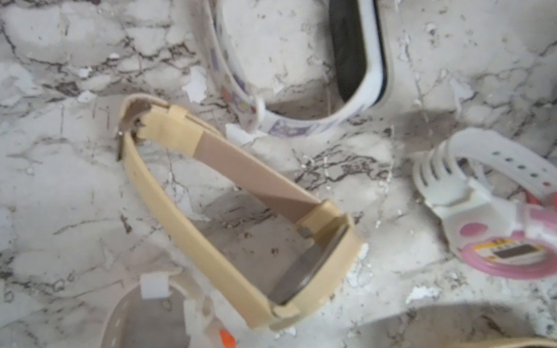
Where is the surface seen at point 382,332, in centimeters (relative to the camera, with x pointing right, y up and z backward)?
(3.5, -5.3, -13.2)

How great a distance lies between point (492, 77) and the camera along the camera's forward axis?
0.544 feet

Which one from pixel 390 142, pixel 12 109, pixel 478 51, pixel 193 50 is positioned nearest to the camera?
pixel 12 109

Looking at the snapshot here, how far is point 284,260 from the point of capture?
0.405 feet

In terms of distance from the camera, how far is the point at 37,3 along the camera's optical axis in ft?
0.35

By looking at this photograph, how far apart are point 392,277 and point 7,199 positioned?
0.14 meters

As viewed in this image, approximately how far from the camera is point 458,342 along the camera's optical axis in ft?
0.46

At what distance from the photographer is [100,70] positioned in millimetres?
111

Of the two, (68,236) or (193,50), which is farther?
(193,50)

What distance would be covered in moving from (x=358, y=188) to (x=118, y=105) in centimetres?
9.3

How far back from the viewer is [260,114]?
0.11 metres

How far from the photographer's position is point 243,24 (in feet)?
0.44

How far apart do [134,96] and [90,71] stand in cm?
2.1

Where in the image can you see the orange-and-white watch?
(202,344)

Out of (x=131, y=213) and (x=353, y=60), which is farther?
(x=353, y=60)

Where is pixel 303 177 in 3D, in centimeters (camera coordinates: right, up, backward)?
(0.8, -0.1, -13.1)

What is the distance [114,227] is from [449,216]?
116mm

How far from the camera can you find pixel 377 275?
5.29 inches
